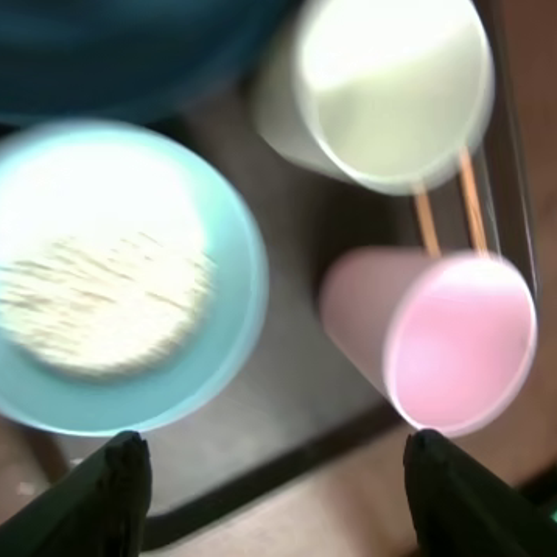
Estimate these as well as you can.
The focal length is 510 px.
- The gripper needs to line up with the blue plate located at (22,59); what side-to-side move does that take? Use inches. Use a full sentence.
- The sideways correction needed to align the end effector with the blue plate located at (22,59) is 3.9 in left.
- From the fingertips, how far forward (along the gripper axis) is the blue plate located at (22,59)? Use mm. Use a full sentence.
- For the fingertips to be even with the blue plate located at (22,59), the arm must advance 145 mm.
